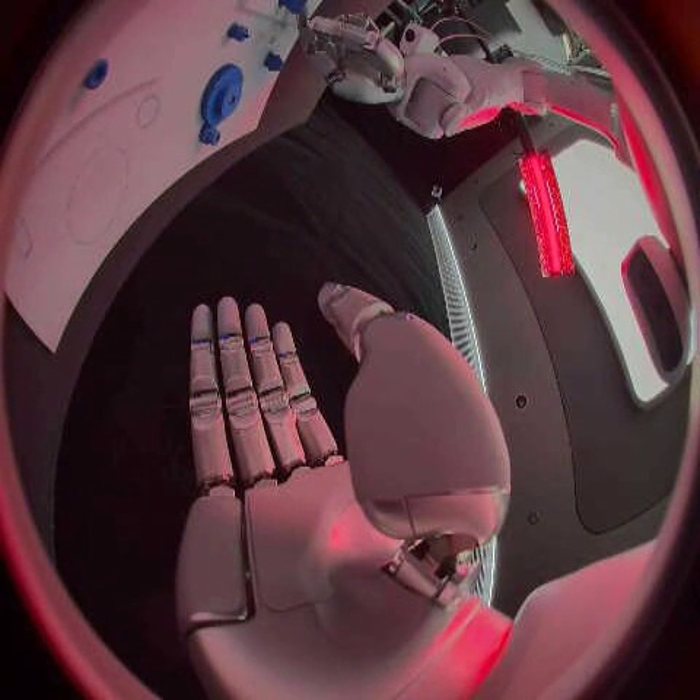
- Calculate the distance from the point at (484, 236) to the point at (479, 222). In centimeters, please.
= 24
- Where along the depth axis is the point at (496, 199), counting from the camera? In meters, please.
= 1.72
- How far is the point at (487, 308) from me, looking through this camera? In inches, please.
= 65
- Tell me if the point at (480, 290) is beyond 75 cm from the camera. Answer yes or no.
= yes
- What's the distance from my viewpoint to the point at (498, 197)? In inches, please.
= 67
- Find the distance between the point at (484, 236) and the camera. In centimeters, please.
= 183
